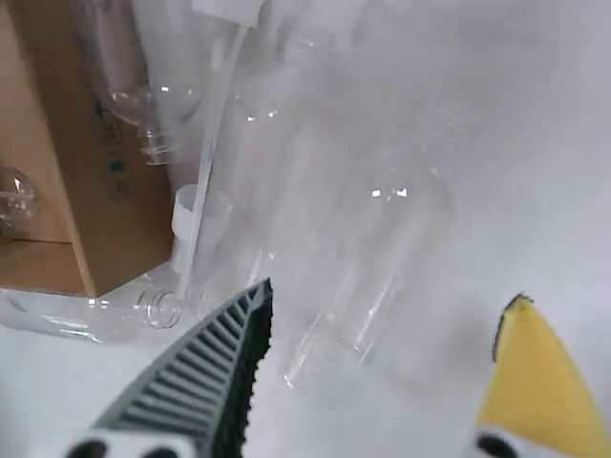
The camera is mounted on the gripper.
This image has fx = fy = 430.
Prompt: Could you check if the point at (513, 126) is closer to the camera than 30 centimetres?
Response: yes

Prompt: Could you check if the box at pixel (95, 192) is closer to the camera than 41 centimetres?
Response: yes

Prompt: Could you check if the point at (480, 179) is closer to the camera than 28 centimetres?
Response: yes

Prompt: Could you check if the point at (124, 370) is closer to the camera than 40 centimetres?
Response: yes

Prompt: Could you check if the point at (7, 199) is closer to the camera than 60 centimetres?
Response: yes

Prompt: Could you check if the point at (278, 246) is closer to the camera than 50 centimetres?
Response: yes

